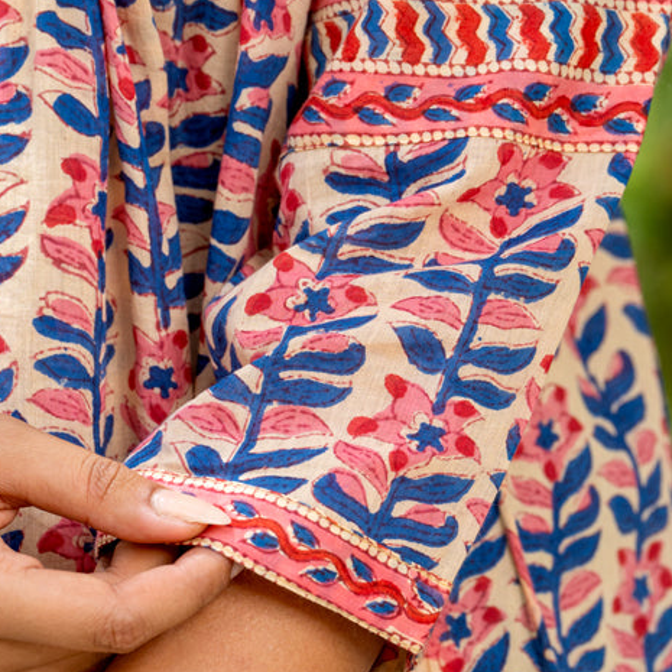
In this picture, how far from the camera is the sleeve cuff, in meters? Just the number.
0.723
